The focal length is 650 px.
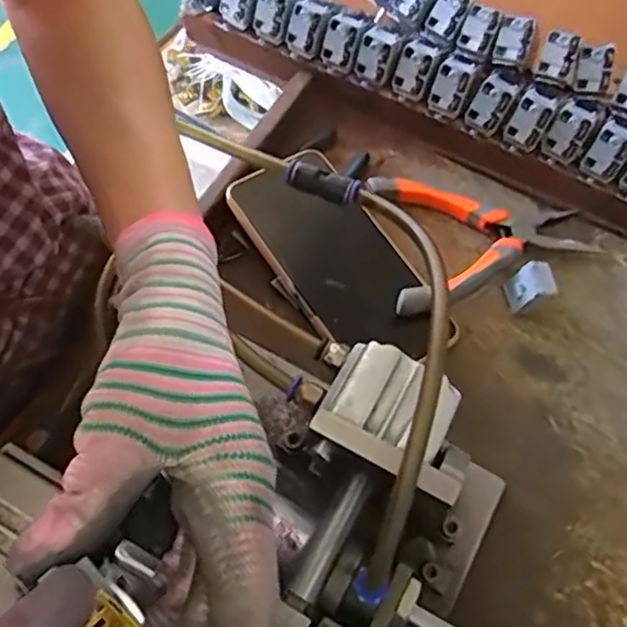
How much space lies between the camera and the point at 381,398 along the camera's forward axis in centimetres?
30.4

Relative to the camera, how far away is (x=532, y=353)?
41.2 cm

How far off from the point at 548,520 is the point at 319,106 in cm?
31.7

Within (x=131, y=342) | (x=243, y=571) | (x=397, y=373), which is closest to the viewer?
(x=243, y=571)

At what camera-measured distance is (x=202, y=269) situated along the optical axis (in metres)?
0.269

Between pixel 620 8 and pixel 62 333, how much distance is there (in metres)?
0.538

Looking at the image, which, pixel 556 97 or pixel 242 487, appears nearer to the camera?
pixel 242 487

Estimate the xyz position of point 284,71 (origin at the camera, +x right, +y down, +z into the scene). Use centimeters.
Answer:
(-2.2, -18.0, 48.8)

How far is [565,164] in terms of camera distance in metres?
0.438

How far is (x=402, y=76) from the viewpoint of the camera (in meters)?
0.451

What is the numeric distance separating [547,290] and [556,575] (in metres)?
0.163

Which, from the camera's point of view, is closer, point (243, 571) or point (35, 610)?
point (35, 610)

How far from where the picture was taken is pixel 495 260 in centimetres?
41.9

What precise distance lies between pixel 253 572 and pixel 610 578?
24.2 cm

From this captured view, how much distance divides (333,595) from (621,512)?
0.587 ft

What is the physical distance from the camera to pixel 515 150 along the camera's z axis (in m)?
0.441

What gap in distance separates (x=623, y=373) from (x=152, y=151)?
31.0 centimetres

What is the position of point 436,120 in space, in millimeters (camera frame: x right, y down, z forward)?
(86, -134, 455)

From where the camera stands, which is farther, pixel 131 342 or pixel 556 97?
pixel 556 97

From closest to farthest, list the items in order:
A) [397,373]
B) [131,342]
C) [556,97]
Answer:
[131,342] → [397,373] → [556,97]

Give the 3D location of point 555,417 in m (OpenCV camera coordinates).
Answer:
(0.146, 0.063, 0.394)

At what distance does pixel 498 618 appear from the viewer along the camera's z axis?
349mm

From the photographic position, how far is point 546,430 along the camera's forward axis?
1.285ft
